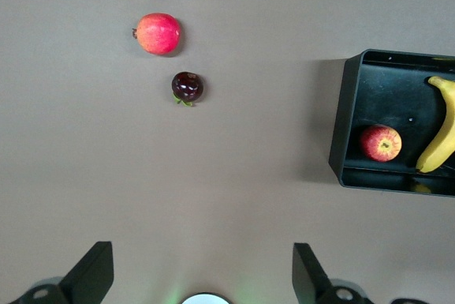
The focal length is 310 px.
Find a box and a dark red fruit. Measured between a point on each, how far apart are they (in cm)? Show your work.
Box: at (386, 90), depth ≈ 60.9 cm
Dark red fruit: at (186, 84), depth ≈ 57.5 cm
Difference across the image ≈ 39.7 cm
Depth difference = 60.9 − 57.5 = 3.4 cm
Total distance = √(difference across the image² + depth difference²) = √(39.7² + 3.4²) = 39.8 cm
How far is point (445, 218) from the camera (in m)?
0.66
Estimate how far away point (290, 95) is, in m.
0.62
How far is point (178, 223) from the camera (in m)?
0.70
